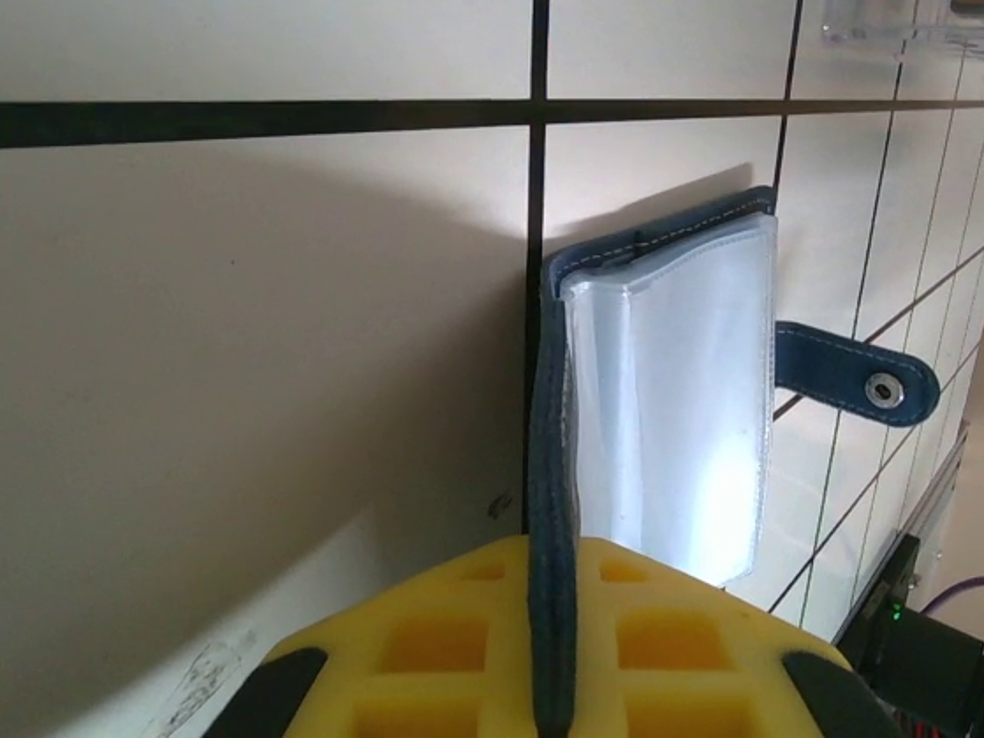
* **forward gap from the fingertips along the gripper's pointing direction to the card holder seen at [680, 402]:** 5.5 cm
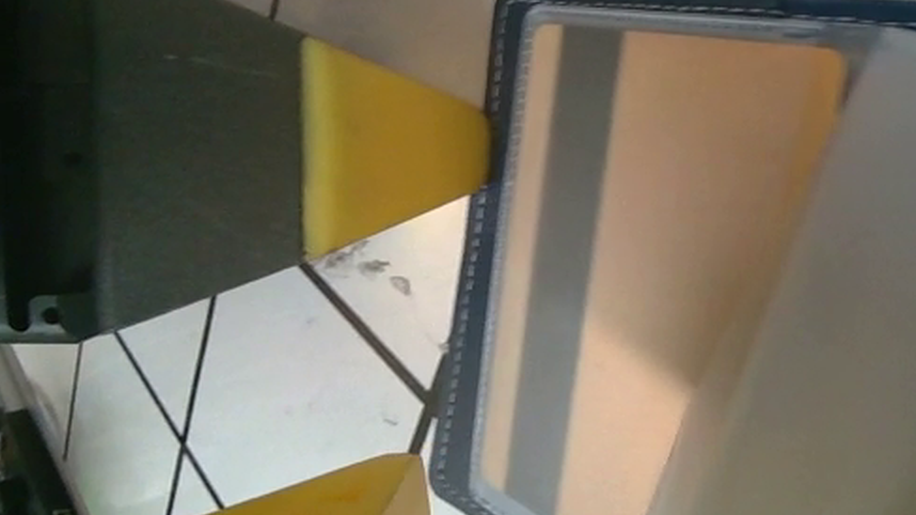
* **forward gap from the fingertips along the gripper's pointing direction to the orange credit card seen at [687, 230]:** 2.8 cm
